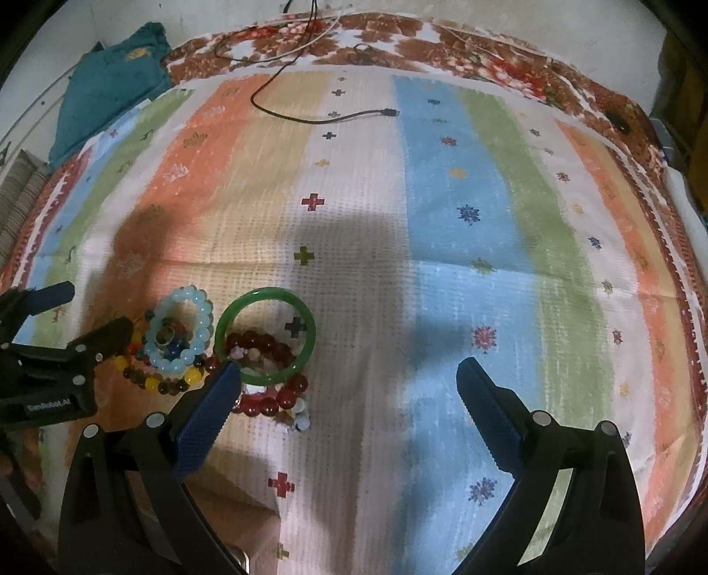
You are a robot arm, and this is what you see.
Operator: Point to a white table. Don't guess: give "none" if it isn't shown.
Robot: none
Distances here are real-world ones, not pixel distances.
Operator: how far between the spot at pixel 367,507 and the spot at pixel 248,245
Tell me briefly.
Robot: Somewhere around 9 inches.
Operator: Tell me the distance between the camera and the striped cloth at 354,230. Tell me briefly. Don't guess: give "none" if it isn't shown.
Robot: 9 inches or so.
